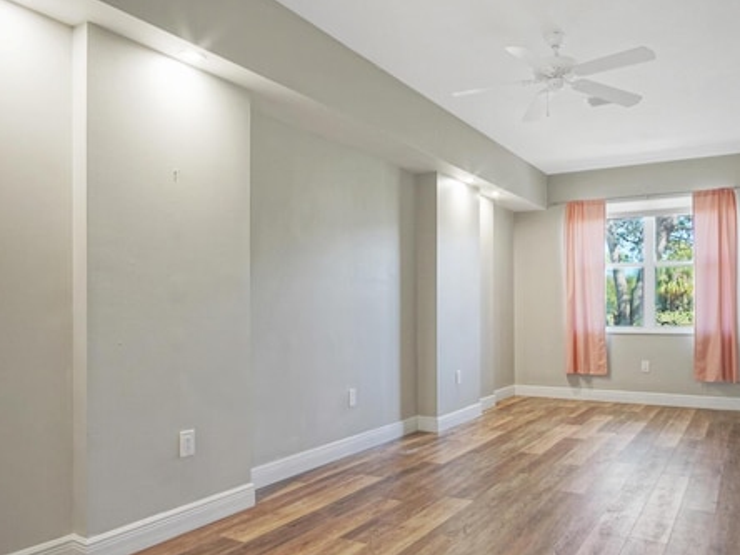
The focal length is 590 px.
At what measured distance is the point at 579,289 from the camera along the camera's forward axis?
6550mm

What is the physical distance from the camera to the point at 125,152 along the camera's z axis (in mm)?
2738

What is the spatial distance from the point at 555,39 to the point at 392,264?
7.10 feet

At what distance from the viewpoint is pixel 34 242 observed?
2.54 meters

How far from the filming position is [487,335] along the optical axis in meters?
6.27

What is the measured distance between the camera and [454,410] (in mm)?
5281

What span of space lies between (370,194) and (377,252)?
46 centimetres

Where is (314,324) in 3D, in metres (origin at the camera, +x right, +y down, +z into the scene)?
(-0.37, 0.32, 4.09)

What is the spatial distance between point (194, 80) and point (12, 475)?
191cm

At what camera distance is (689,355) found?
6.00 m

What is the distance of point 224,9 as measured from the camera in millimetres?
2927

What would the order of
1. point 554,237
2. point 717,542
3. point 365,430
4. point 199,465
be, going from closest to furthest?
point 717,542, point 199,465, point 365,430, point 554,237

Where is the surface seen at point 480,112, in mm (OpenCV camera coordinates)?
(901, -1327, 4770)

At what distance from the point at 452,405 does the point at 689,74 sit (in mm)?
3220

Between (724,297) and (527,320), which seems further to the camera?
(527,320)

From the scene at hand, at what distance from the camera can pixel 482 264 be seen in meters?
6.12

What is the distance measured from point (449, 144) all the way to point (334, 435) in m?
2.44

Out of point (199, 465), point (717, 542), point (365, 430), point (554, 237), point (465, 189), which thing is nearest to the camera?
point (717, 542)

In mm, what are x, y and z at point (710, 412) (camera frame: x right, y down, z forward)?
(3444, 1365, 5632)

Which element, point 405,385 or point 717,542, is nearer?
point 717,542

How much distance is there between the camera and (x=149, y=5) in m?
2.61

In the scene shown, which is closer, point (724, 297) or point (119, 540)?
point (119, 540)

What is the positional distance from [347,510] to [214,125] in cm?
211
